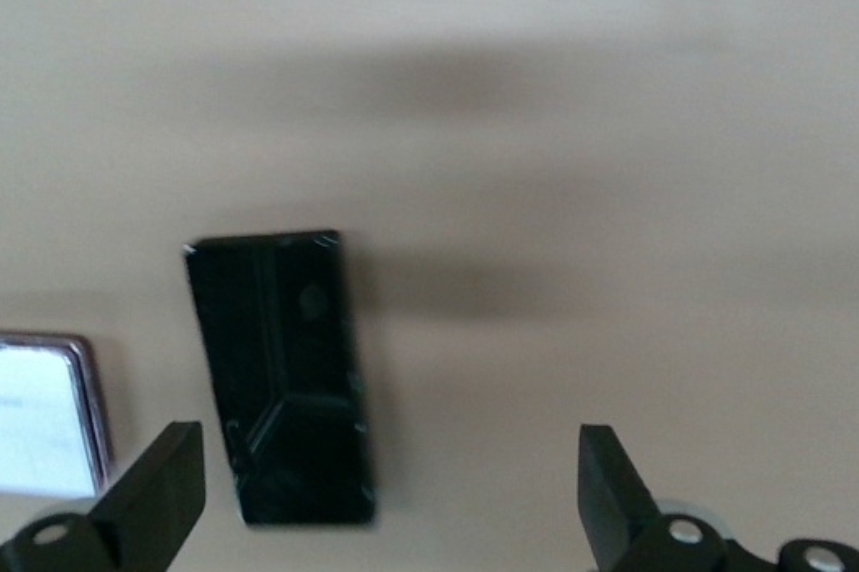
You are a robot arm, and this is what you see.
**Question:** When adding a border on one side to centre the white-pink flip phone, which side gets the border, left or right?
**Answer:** Left.

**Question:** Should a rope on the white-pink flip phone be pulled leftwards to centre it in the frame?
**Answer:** No.

